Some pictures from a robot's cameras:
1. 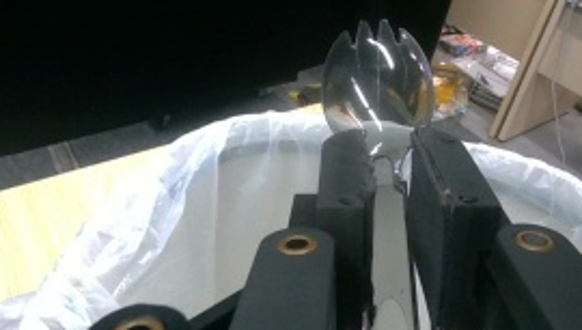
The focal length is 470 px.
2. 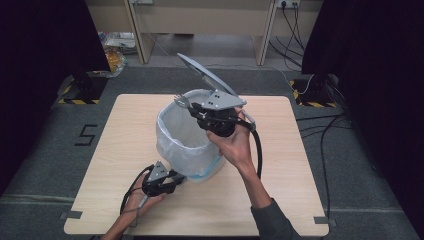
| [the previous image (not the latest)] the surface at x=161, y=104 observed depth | 1.36 m. |
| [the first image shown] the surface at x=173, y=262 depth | 0.19 m. |
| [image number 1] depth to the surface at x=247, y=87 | 1.44 m. |
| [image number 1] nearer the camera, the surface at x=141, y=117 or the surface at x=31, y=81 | The surface at x=31, y=81. |
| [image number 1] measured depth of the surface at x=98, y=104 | 1.29 m. |
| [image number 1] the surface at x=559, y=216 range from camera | 0.19 m. |
